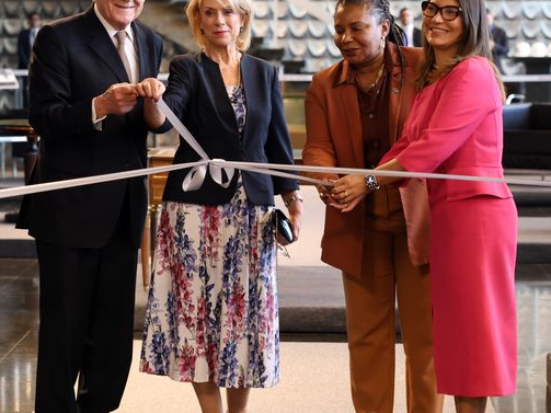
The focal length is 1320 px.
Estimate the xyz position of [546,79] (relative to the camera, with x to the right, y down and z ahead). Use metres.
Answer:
(2.88, -1.35, 14.09)

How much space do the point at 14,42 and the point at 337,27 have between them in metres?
15.7

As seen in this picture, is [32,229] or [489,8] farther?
[489,8]

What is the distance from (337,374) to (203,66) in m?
1.70

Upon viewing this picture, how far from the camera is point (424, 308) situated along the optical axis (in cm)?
393

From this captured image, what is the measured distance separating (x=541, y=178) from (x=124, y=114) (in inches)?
280

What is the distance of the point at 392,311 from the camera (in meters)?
3.99

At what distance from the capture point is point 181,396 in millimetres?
4960

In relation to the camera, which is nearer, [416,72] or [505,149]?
[416,72]

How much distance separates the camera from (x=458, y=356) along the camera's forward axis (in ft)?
11.8

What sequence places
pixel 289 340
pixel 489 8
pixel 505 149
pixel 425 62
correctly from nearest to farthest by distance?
pixel 425 62 → pixel 289 340 → pixel 505 149 → pixel 489 8

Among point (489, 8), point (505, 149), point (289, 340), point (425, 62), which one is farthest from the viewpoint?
point (489, 8)

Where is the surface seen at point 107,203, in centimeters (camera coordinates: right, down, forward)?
(-51, -1, 399)

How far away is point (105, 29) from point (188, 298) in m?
0.86

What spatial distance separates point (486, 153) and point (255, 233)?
82cm

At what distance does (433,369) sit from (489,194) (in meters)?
0.70

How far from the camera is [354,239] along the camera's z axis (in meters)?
3.89

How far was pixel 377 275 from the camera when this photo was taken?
155 inches

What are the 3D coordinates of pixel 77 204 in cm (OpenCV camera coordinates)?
(-60, -1, 397)

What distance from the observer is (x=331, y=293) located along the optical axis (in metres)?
6.47

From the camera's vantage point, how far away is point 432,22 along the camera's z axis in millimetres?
3570

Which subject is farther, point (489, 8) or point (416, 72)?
point (489, 8)

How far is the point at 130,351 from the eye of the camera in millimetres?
4192
